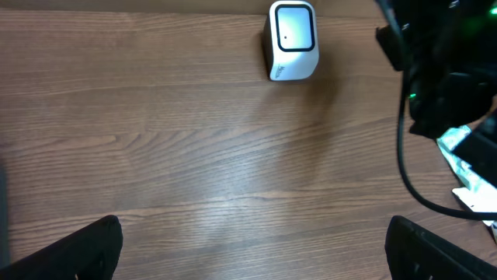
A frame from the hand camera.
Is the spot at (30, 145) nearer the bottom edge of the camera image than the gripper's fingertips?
No
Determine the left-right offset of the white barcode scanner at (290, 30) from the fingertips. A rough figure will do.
Right 7 cm
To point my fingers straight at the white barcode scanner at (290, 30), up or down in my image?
Up
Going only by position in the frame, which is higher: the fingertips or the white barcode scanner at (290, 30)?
The white barcode scanner at (290, 30)
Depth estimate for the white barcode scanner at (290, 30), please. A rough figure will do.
Approx. 45 cm
